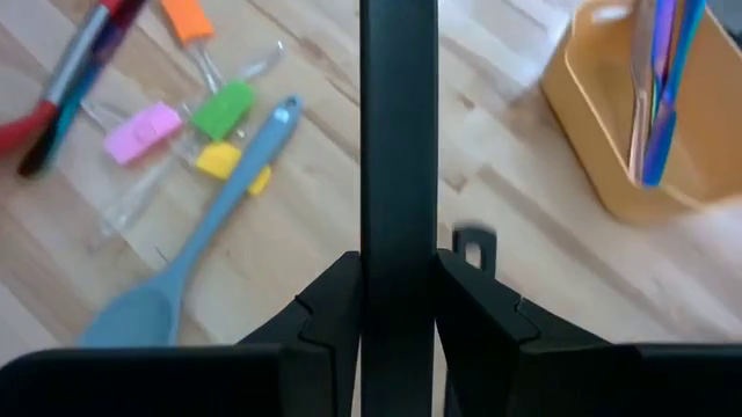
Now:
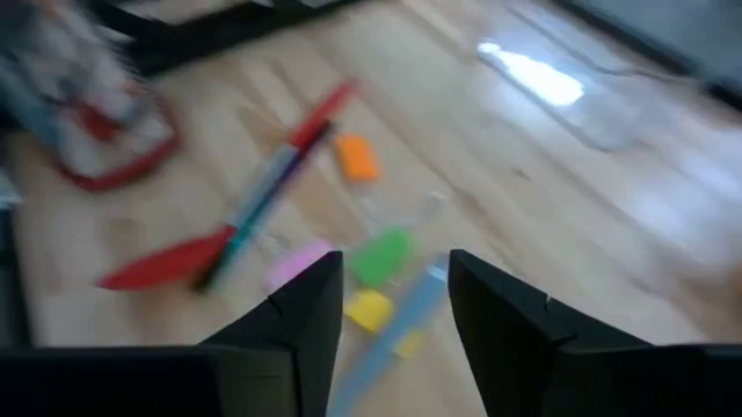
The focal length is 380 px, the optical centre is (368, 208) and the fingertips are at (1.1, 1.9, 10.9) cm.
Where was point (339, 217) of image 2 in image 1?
[175, 78]
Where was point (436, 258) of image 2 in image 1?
[282, 103]
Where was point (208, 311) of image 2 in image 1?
[42, 192]
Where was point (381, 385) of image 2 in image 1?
[236, 221]
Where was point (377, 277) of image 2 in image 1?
[223, 129]
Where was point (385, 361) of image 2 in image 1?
[238, 201]
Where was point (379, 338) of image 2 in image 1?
[230, 182]
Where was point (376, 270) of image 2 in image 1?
[221, 123]
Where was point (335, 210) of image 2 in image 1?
[170, 72]
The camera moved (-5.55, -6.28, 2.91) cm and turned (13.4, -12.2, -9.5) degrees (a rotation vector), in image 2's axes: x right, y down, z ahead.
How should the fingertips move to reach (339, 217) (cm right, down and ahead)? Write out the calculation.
Same point in image 1: (175, 78)
Lens distortion: small
With the camera's turn undone = (175, 78) rotated by (-13.4, 12.2, 9.5) degrees = (289, 157)
Shift in y = 157 - 217 = -60 px
Pixels from centre = 157 - 208 = -51 px
Depth = (focal length * move down - pixels from centre * move ahead) / shift = (380 * (-6.28) - (-51) * 2.91) / (-60) = (-2386.4 - (-148.41)) / (-60) = -2237.99 / (-60) = 37.3 cm
Right of the camera = (x - centre x) * depth / focal length = (339 - 368) * 37.3 / 380 = -2.8 cm
Down from the camera = (y - centre y) * depth / focal length = (217 - 208) * 37.3 / 380 = 0.9 cm
Offset = (right, down, depth) - fingertips = (-2.8, 0.9, 37.3) - (1.1, 1.9, 10.9) = (-3.9, -1.0, 26.4) cm
Would closing now pinch that exact spot? no
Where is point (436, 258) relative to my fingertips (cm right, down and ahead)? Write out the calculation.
Same point in image 1: (282, 103)
Lens distortion: small
With the camera's turn undone = (282, 103) rotated by (-13.4, 12.2, 9.5) degrees = (376, 190)
Shift in y = 190 - 258 = -68 px
Pixels from centre = 190 - 208 = -18 px
Depth = (focal length * move down - pixels from centre * move ahead) / shift = (380 * (-6.28) - (-18) * 2.91) / (-68) = (-2386.4 - (-52.38)) / (-68) = -2334.02 / (-68) = 34.3 cm
Right of the camera = (x - centre x) * depth / focal length = (436 - 368) * 34.3 / 380 = 6.1 cm
Down from the camera = (y - centre y) * depth / focal length = (258 - 208) * 34.3 / 380 = 4.5 cm
Offset = (right, down, depth) - fingertips = (6.1, 4.5, 34.3) - (1.1, 1.9, 10.9) = (5.0, 2.6, 23.4) cm
Would closing now pinch that exact spot? no
